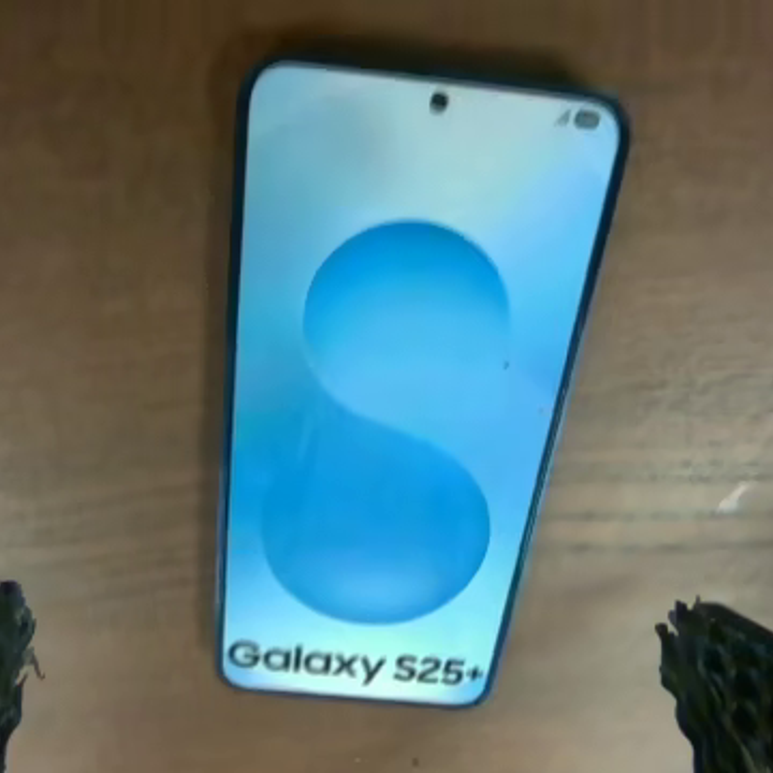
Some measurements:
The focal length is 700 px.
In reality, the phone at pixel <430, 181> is 2.9 inches wide.
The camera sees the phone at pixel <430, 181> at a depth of 5.4 inches.
